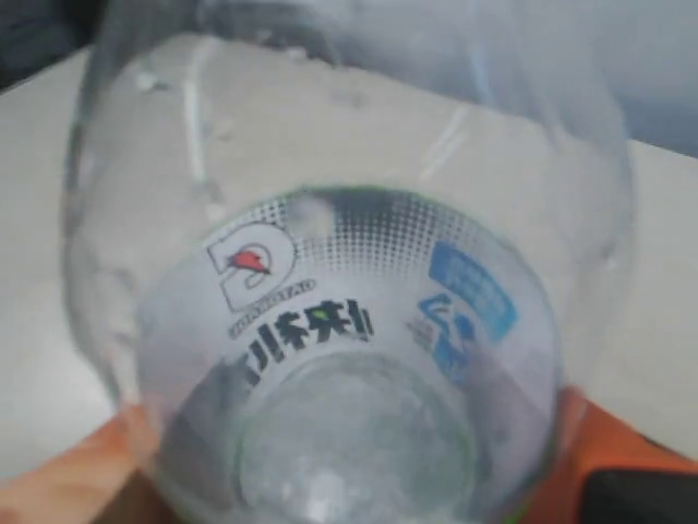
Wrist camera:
Operator: If I'm looking through this camera, how far away is the point at x=16, y=368?
Robot: 45.4 cm
Operator: Can you tell how far the point at x=651, y=207 is from the camera?
Robot: 53.7 cm
Operator: how far the point at x=634, y=354 from the point at x=637, y=127
Robot: 32.5 cm
Operator: Distance of the point at x=634, y=354 from the lens?
Robot: 42.3 cm
Operator: What's the depth to the point at x=662, y=105?
Robot: 60.0 cm
Operator: So how far away from us is the point at x=687, y=143 in this picture?
Robot: 61.1 cm
